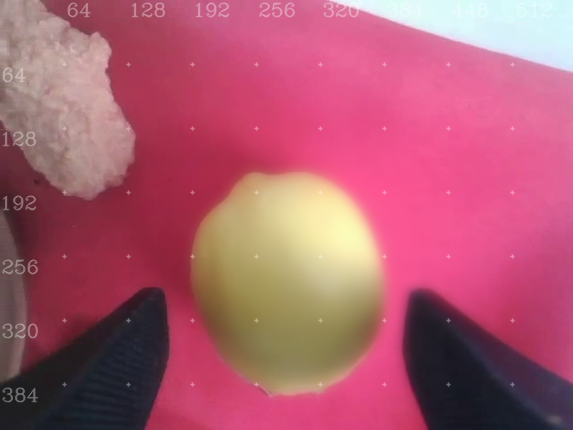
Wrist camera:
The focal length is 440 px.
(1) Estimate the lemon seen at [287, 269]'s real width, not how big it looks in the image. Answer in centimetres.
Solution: 5.5 cm.
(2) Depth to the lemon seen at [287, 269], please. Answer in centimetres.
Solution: 10.8 cm.
